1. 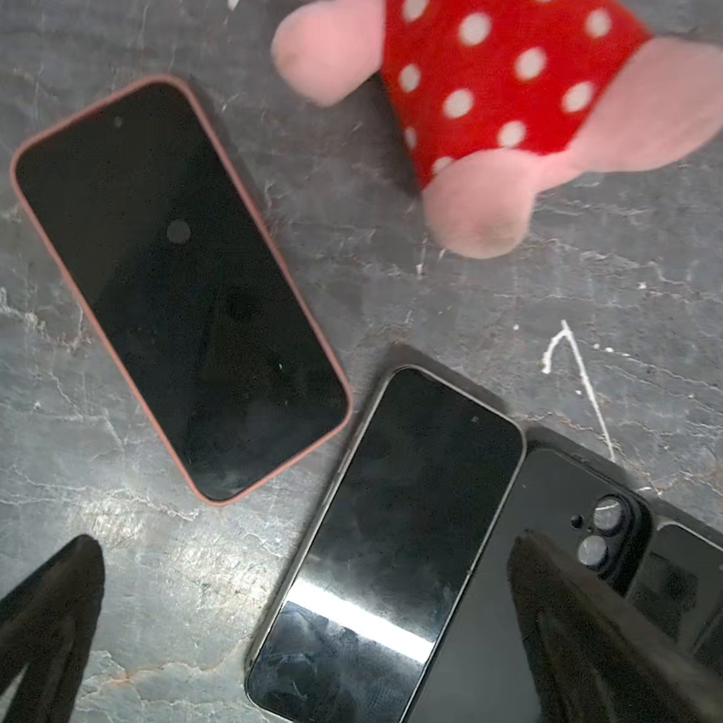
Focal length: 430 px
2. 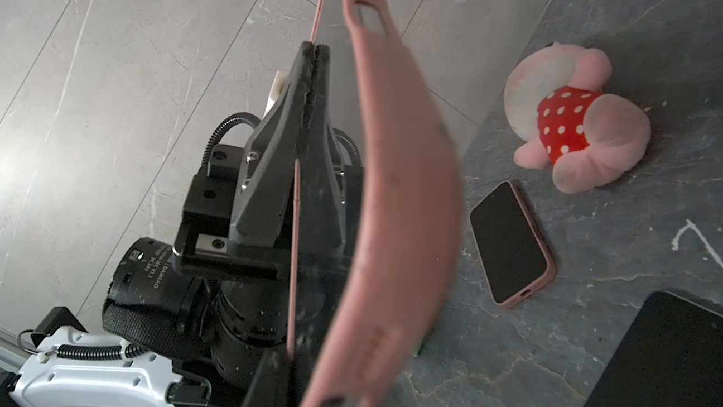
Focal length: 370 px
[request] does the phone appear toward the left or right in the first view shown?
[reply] left
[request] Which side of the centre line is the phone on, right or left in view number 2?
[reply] right
